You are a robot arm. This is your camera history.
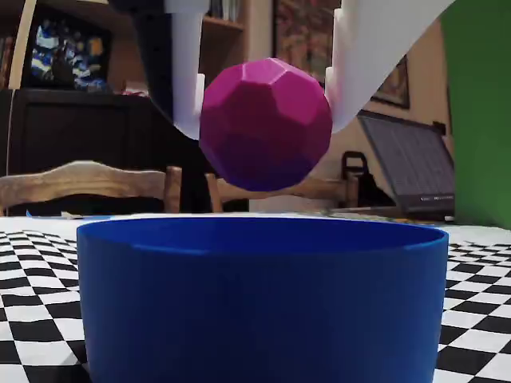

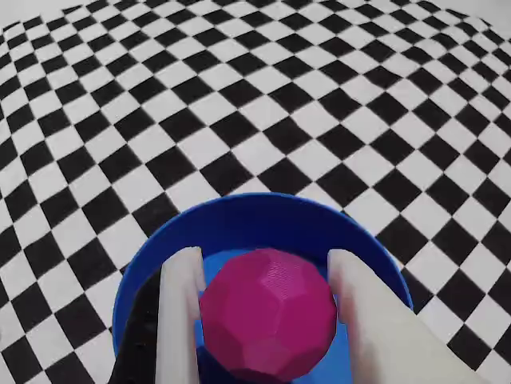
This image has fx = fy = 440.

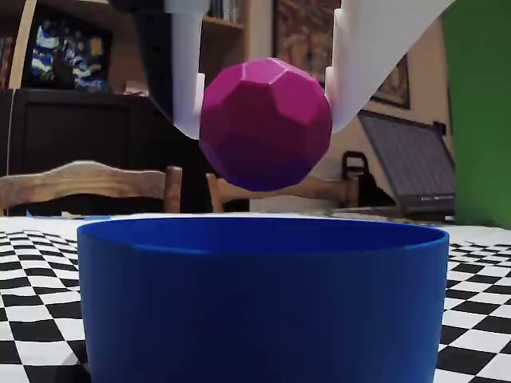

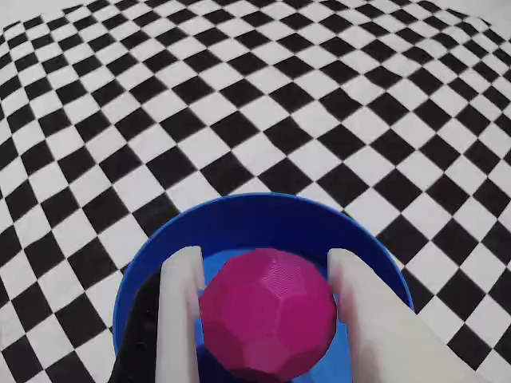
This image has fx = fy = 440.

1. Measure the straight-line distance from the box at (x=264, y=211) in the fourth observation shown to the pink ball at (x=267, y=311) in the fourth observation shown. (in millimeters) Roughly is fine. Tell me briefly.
My estimate is 78 millimetres.
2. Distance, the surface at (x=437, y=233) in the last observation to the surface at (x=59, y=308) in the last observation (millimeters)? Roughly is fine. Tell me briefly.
They're about 180 millimetres apart.
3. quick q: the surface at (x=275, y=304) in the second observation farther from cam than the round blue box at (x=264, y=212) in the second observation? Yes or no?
No.
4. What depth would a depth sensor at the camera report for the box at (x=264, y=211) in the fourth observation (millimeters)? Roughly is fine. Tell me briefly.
I'd say 171 millimetres.
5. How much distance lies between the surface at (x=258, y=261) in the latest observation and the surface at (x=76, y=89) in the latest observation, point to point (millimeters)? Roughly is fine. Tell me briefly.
I get 202 millimetres.
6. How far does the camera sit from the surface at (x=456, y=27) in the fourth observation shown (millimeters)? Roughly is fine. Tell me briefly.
About 312 millimetres.
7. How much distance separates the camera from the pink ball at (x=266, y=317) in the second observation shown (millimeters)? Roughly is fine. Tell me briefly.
About 95 millimetres.
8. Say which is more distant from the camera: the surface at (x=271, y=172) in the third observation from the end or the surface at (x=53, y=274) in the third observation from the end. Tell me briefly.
It would be the surface at (x=271, y=172) in the third observation from the end.
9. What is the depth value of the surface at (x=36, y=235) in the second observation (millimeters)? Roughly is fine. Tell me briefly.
About 183 millimetres.
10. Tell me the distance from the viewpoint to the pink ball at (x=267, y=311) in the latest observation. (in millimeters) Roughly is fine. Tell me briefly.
That's 95 millimetres.
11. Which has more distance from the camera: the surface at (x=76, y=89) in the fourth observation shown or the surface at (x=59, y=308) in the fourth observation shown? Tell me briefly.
The surface at (x=76, y=89) in the fourth observation shown is the farther one.
